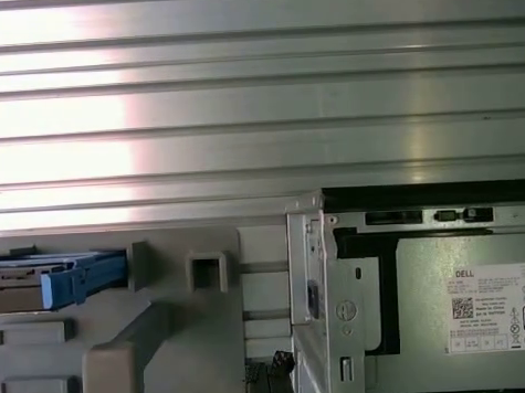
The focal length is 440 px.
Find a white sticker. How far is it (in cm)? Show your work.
Position in the image: (514, 306)
Edges: (519, 264), (523, 350)
Size in pixels = √((523 − 519)² + (350 − 264)²) = 86 px
Actual size ≈ 4.2 cm
Depth = focal length × actual size / size in pixels = 440 × 4.2 / 86 = 21.5 cm
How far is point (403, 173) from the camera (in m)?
0.37
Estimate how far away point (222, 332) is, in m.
0.36
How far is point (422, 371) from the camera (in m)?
0.21
